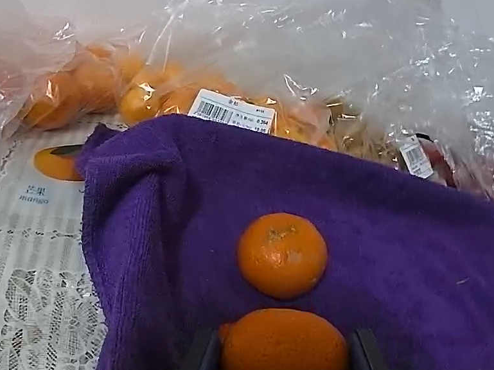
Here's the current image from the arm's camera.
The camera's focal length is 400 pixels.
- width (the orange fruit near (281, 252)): 41 millimeters
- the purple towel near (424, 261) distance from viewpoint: 259 millimeters
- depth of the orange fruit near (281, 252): 174 millimeters
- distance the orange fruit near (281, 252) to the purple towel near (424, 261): 130 millimeters
